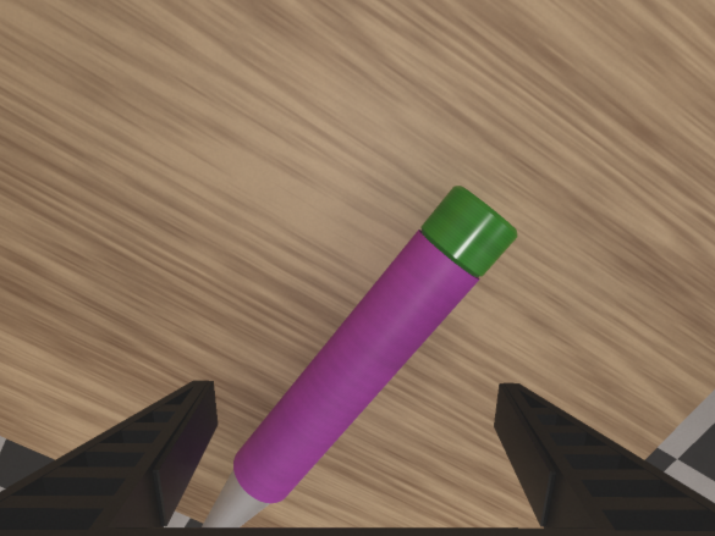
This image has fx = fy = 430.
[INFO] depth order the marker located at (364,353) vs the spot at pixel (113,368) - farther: spot at pixel (113,368)
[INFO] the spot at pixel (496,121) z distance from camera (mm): 103
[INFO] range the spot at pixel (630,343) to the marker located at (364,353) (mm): 77
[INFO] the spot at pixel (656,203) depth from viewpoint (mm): 108
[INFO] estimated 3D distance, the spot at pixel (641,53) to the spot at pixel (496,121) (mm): 35
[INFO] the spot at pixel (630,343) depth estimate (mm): 119
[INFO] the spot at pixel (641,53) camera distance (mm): 98
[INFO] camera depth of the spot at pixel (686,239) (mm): 110
